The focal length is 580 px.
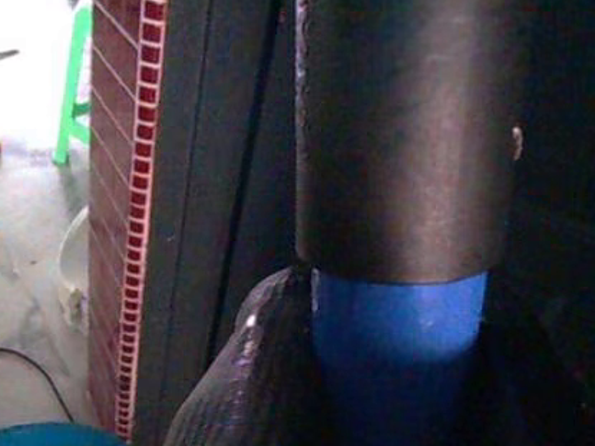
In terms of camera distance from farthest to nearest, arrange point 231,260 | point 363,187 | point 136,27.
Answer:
point 231,260
point 136,27
point 363,187

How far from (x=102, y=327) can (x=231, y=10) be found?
517mm

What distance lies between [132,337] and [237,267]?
173 millimetres

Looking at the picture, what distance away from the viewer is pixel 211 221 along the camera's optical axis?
694 mm

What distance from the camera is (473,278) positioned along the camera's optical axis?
6.4cm

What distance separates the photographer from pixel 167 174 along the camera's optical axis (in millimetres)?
633

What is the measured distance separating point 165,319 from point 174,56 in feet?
1.163

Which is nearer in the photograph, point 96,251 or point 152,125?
point 152,125

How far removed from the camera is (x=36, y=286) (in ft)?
3.999

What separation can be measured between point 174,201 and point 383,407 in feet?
1.999

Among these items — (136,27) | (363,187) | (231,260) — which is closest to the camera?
(363,187)

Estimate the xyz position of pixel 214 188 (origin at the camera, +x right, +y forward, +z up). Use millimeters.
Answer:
(-92, 665, 38)

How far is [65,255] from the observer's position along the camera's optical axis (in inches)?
46.02

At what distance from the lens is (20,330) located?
111.5 cm

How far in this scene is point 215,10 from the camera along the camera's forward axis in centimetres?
53.5

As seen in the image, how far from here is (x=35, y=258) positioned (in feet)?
4.212

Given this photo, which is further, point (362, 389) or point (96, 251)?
point (96, 251)

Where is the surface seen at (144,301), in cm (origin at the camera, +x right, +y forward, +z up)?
(-19.0, 73.4, -9.8)

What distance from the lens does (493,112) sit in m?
0.060

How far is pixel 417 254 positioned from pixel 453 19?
23 mm

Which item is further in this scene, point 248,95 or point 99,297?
point 99,297

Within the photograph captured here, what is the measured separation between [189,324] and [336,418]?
2.431 ft

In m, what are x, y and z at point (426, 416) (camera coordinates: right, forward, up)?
(0.015, 0.069, -0.023)
